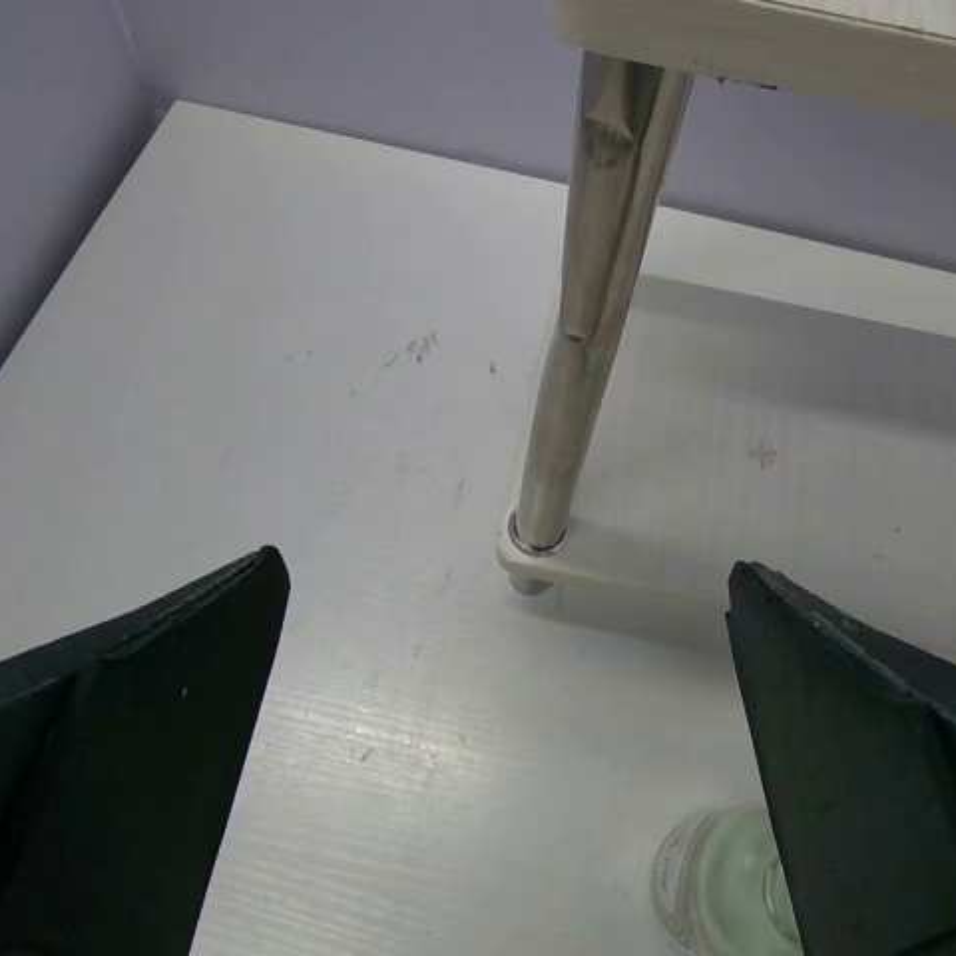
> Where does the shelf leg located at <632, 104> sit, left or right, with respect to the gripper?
right
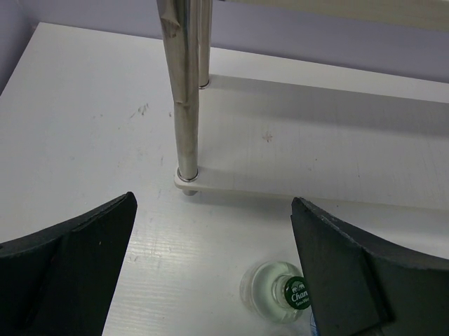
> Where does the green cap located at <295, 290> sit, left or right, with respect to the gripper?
right
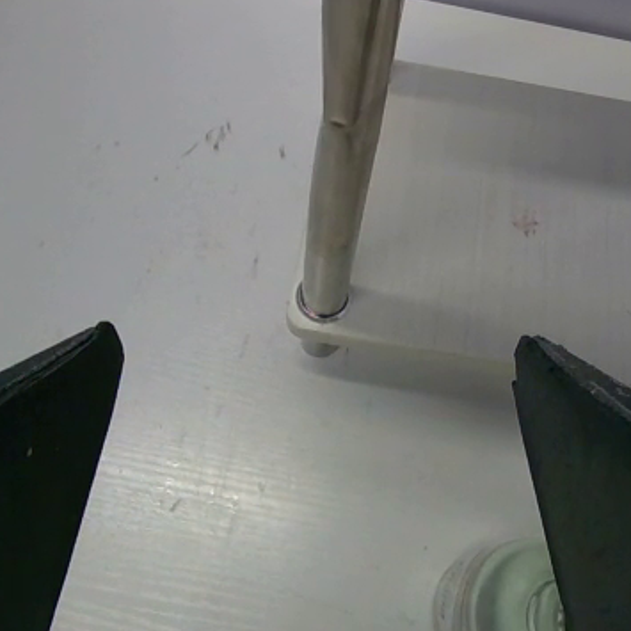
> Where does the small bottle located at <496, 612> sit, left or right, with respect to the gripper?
right
